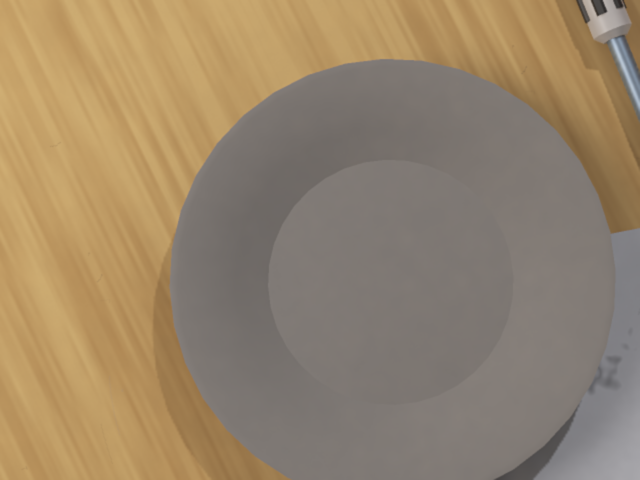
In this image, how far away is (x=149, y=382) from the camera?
2.088 ft

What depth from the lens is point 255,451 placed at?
613 millimetres

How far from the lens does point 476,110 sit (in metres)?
0.628

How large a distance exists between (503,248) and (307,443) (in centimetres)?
10.9

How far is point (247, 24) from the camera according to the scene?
649 millimetres

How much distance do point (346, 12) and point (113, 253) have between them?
0.135 m

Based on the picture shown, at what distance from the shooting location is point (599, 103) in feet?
2.119

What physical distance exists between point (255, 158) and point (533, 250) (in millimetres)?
115

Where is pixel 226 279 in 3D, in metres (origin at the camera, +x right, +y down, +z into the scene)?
(-0.037, 0.015, 0.628)

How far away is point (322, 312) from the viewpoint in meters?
0.634

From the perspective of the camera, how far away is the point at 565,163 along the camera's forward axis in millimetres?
623

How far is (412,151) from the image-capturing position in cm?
63.8

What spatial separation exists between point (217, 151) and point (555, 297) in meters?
0.143

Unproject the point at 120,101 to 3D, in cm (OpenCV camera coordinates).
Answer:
(-8.0, -5.6, 64.6)
